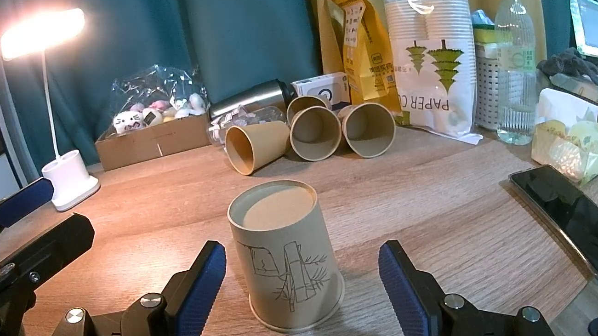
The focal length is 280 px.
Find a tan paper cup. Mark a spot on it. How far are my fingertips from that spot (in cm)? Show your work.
Where the fingertips would meet: at (304, 248), depth ≈ 12.9 cm
Tan paper cup: at (294, 280), depth ≈ 15.3 cm
Forward = object depth − fingertip depth = 15.3 − 12.9 = 2.4 cm
Right of the fingertips ≈ -0.5 cm
Down from the fingertips ≈ 2.6 cm
Straight-line distance = √(forward² + right² + down²) = √(2.4² + (-0.5)² + 2.6²) = 3.6 cm
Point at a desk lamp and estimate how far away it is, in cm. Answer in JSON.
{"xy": [82, 185], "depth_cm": 40.5}
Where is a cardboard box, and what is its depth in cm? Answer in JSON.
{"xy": [172, 137], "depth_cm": 50.9}
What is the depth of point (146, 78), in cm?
51.7
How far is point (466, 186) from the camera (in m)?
0.272
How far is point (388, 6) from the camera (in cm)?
38.3
